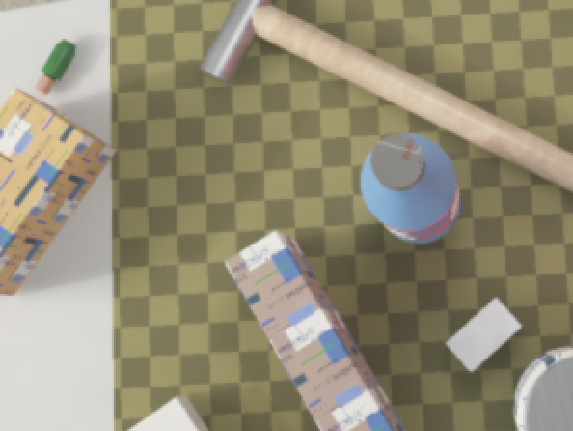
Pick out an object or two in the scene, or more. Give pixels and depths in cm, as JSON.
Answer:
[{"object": "bottle", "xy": [411, 188], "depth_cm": 73.7}]

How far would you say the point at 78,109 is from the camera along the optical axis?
3.251ft

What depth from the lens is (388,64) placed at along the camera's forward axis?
0.937 m

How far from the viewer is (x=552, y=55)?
0.938 meters

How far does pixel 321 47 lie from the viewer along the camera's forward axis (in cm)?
94.0

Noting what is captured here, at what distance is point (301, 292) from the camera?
2.840 feet

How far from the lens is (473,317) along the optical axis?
2.938 feet

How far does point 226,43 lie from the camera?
95.0 cm

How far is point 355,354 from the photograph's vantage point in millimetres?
902
